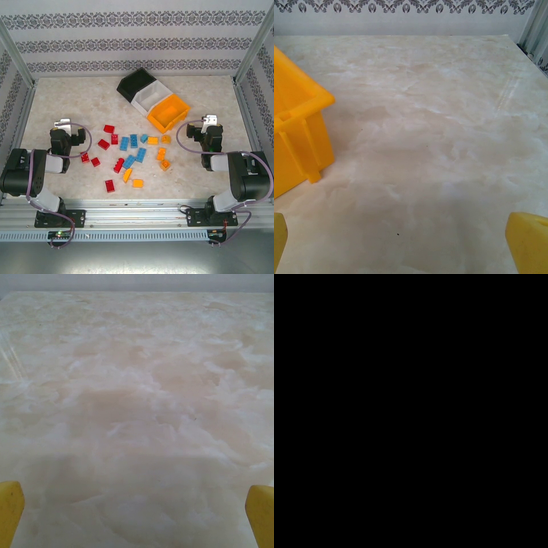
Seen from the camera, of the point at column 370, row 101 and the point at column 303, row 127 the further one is the point at column 370, row 101.
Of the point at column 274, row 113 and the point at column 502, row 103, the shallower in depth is the point at column 274, row 113.
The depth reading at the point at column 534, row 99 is thirty-one centimetres.
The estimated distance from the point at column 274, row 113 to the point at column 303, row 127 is twelve centimetres.
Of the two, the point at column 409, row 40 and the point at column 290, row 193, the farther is the point at column 409, row 40.
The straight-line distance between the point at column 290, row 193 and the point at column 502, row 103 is twenty-six centimetres.
